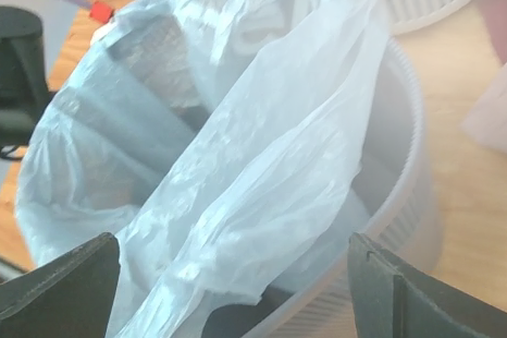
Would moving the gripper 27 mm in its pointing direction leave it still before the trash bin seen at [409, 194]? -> Yep.
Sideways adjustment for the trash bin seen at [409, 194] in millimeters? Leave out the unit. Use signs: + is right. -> +81
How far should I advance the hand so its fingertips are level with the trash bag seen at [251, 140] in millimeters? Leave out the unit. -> 83
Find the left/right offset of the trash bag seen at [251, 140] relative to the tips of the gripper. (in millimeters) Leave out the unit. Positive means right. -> +6
